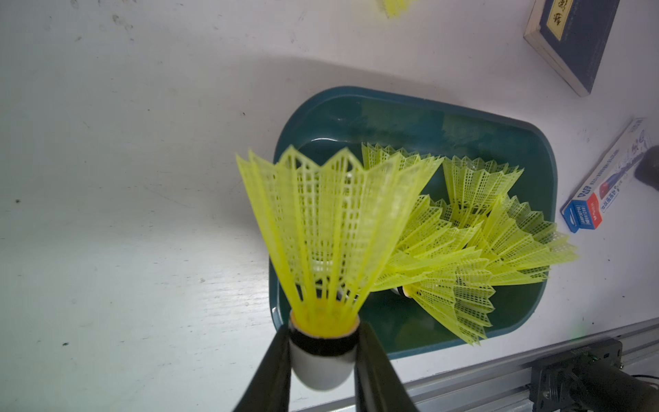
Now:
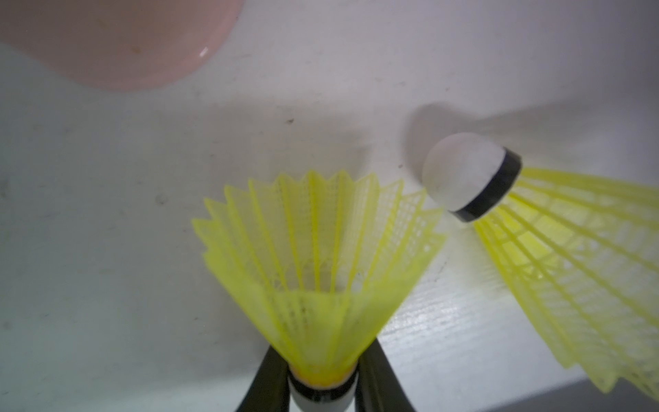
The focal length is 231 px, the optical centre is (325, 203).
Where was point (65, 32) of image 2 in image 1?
out of view
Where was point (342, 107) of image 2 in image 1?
out of view
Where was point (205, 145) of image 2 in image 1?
out of view
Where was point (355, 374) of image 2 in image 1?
on the gripper
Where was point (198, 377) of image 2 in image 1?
out of view
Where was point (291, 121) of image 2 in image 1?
out of view
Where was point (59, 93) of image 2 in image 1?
out of view
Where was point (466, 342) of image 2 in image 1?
[357, 20]
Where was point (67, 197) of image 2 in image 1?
out of view
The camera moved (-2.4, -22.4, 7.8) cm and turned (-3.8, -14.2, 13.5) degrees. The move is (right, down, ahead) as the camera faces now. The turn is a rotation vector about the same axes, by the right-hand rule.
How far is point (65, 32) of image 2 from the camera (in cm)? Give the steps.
Match in image 1: out of view, so can't triangulate
Estimated depth ≈ 7.6 cm
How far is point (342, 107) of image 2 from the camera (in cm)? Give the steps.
Match in image 1: out of view, so can't triangulate
Estimated depth ≈ 8.6 cm
